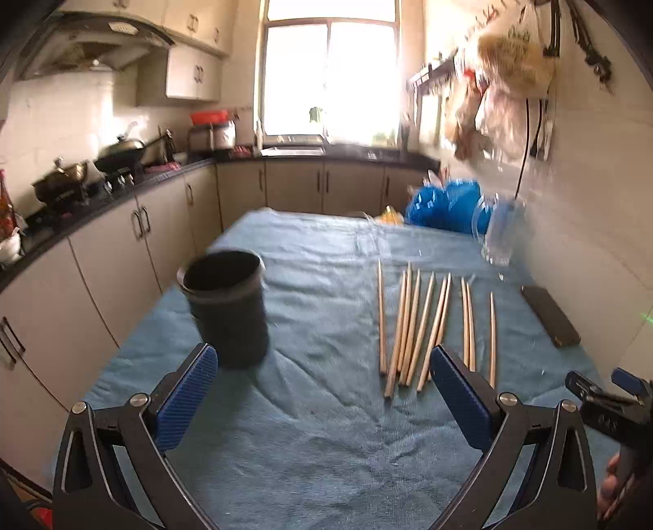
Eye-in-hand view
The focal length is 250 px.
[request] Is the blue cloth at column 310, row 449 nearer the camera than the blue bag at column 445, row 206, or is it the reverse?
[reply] The blue cloth.
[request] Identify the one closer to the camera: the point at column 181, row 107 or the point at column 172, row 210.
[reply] The point at column 172, row 210.
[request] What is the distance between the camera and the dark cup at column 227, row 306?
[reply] 0.194 meters.
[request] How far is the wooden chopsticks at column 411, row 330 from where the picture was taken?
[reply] 0.298 meters.
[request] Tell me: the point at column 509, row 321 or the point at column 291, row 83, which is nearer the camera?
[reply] The point at column 509, row 321.
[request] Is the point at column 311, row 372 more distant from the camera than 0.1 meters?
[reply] Yes.
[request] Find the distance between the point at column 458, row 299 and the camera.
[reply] 0.362 meters.
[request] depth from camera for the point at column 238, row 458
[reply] 0.155 meters.
